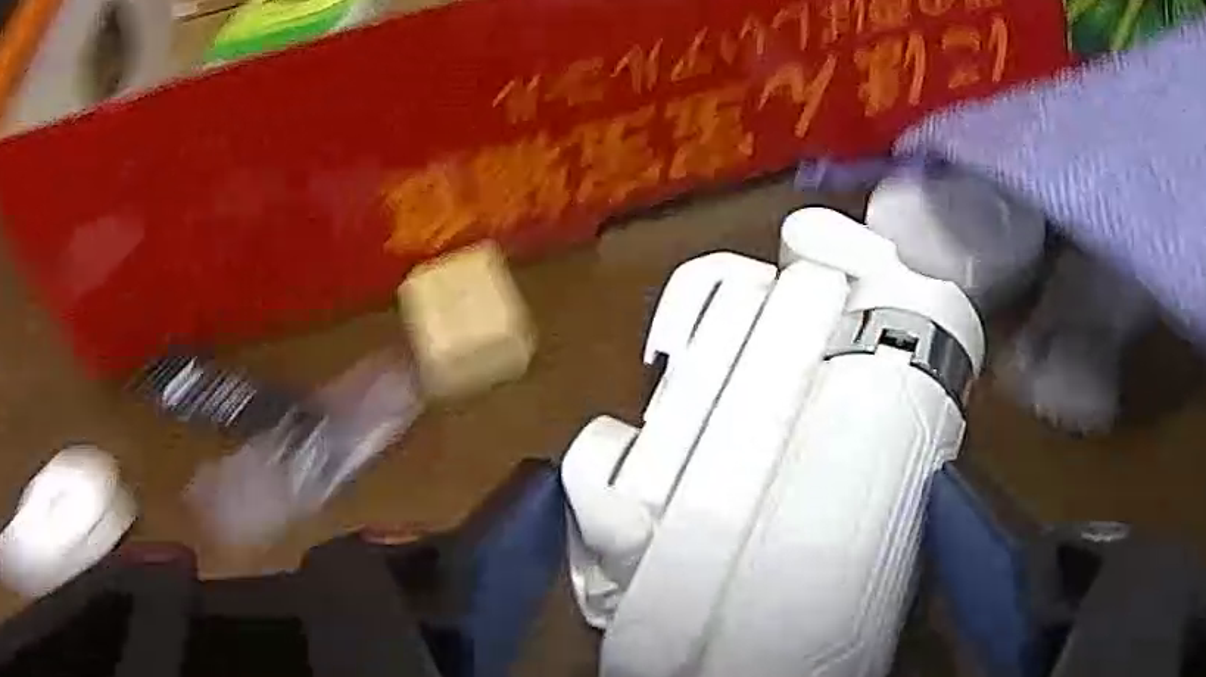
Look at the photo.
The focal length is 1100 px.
[request] In pixel coordinates where y counts downward from the top row, which of the crumpled wrapper or the green packet @ column 302, row 5 has the larger y value?
[reply] The crumpled wrapper.
[request] If the white cap @ column 62, row 515 drifted to the left in the image, would it gain clearance from the tan block @ column 466, row 324?
[reply] Yes.
[request] Is this statement true or false: the white cap @ column 62, row 515 is not to the left of the crumpled wrapper?
[reply] False.
[request] If this photo were rotated 180 degrees, which would then sit nearer the top edge, the crumpled wrapper or the tan block @ column 466, row 324?
[reply] The crumpled wrapper.
